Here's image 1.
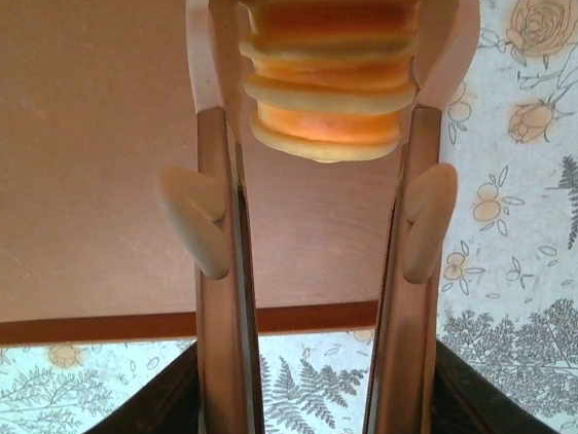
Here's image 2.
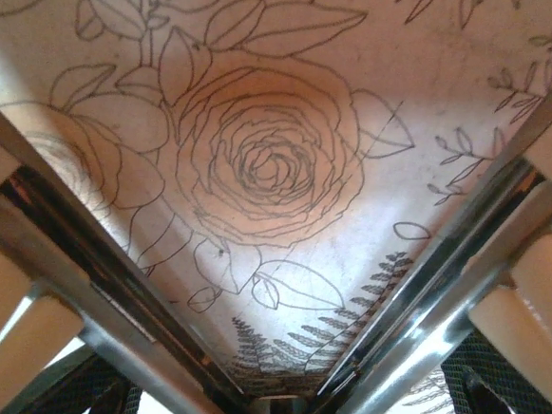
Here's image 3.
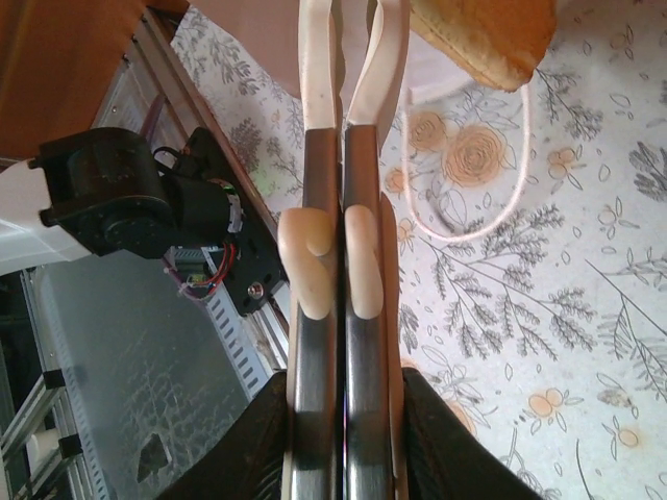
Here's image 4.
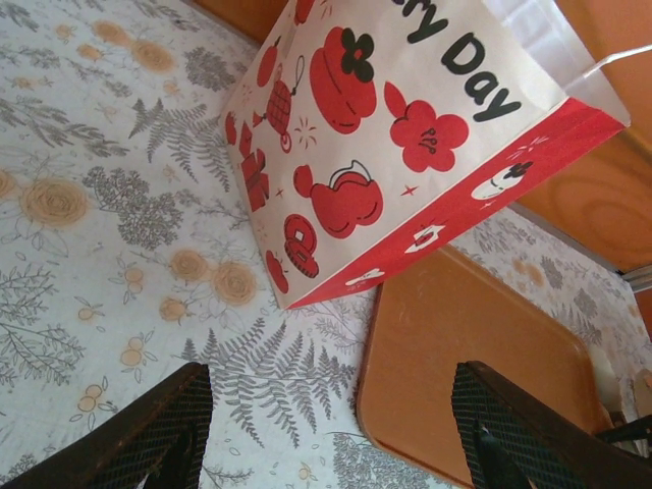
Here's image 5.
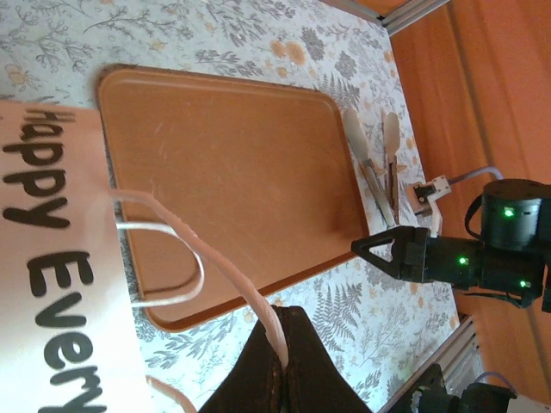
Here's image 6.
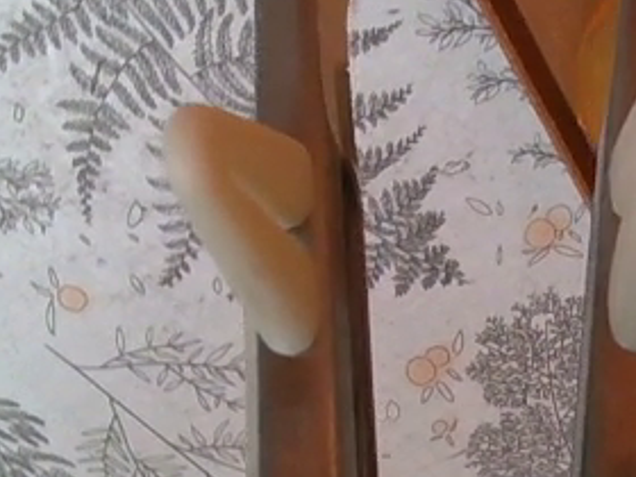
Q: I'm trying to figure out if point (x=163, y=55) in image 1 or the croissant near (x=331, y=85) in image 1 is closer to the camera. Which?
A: The croissant near (x=331, y=85) in image 1
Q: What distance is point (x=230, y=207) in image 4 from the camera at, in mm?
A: 373 mm
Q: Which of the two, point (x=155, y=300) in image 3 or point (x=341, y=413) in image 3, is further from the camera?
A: Point (x=155, y=300) in image 3
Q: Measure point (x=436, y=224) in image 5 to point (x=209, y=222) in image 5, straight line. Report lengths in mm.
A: 275 mm
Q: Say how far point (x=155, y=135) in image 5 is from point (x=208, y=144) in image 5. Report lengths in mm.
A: 64 mm
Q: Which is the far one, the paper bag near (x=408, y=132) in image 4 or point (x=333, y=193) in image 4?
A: Point (x=333, y=193) in image 4
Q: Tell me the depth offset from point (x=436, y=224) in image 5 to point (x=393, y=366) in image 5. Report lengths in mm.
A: 147 mm
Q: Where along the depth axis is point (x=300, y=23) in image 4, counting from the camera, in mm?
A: 259 mm
